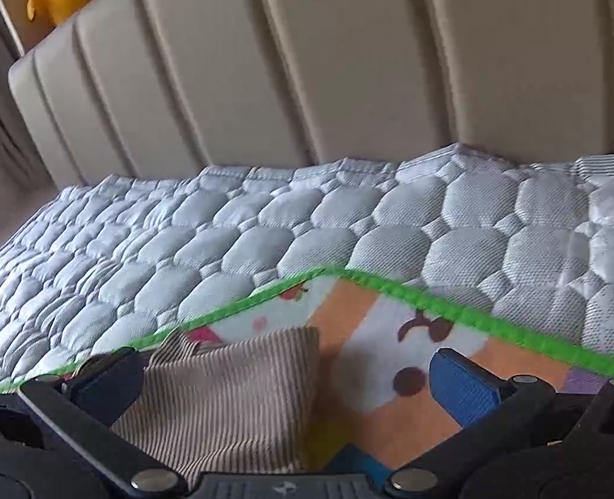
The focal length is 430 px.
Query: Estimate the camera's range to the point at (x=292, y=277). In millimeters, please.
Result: It's about 383 millimeters away.
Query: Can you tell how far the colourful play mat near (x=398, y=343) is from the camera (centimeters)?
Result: I'd estimate 29.3 centimeters.
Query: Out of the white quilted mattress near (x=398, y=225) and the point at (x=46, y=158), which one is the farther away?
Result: It's the point at (x=46, y=158).
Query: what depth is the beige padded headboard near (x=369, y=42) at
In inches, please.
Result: Looks like 16.9 inches.
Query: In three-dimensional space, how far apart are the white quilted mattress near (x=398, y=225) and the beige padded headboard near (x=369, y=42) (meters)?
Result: Best guess: 0.197 meters.
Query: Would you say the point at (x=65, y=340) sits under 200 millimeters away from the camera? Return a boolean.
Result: False
